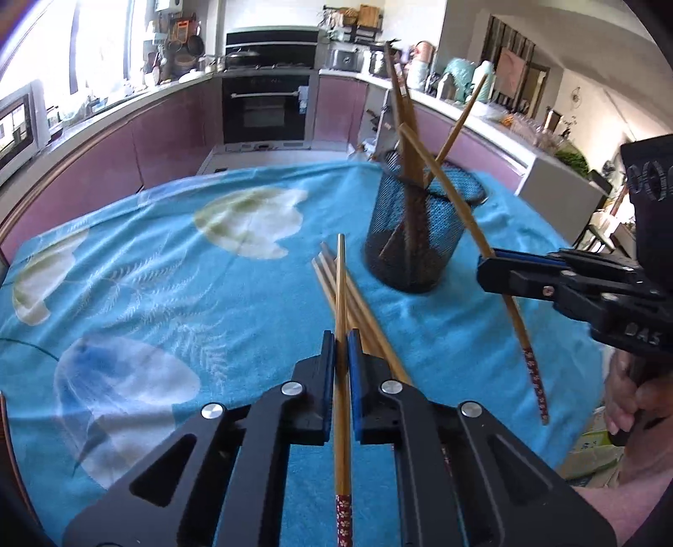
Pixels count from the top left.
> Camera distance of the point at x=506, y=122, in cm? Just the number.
79.0
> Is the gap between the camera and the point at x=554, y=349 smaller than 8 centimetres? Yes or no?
No.
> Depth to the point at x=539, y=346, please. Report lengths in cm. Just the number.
18.8
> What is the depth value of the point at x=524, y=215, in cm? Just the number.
36.7
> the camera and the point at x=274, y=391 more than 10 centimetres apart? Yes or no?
No.
